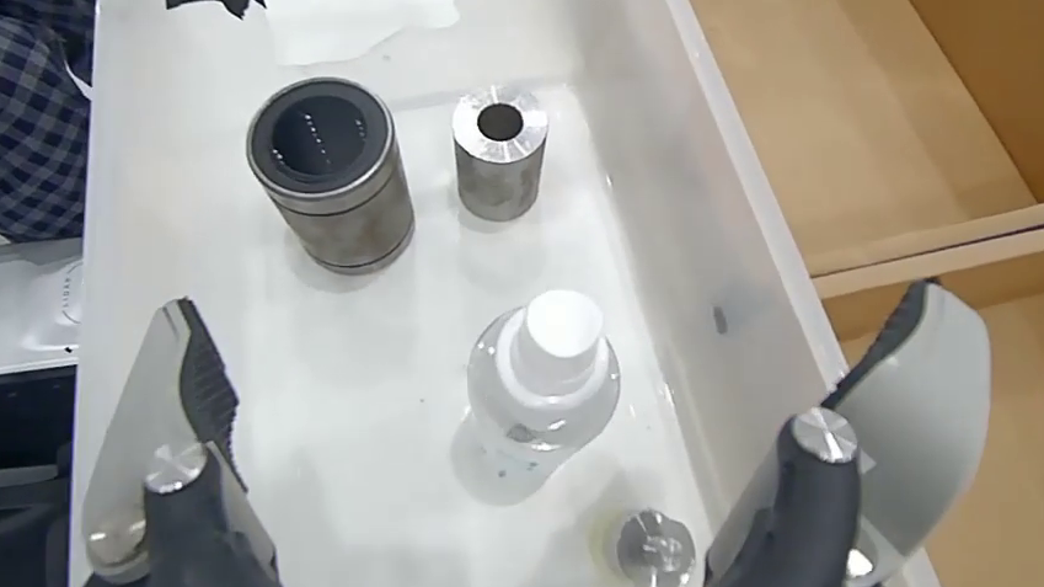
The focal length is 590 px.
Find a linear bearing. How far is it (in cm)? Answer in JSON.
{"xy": [330, 179], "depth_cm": 20.0}
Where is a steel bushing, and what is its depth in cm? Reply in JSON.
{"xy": [499, 156], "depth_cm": 22.8}
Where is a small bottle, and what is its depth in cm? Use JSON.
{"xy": [537, 396], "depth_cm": 12.8}
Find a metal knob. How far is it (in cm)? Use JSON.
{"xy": [658, 550], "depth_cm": 20.5}
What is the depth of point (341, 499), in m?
0.225
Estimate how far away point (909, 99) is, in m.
0.307
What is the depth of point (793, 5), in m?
0.331
